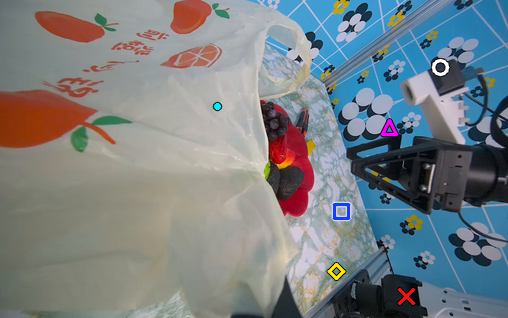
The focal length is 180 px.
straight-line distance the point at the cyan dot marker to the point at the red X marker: 509 mm.
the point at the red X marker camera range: 360 mm.
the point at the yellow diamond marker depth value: 454 mm.
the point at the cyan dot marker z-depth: 95 mm.
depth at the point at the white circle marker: 192 mm.
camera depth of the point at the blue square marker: 571 mm.
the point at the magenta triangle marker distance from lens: 714 mm.
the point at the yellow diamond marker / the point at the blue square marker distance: 169 mm.
